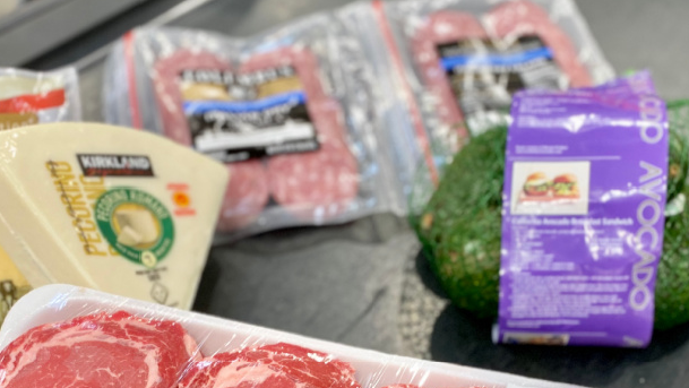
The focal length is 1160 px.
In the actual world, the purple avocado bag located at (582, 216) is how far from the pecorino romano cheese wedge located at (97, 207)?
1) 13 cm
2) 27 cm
2

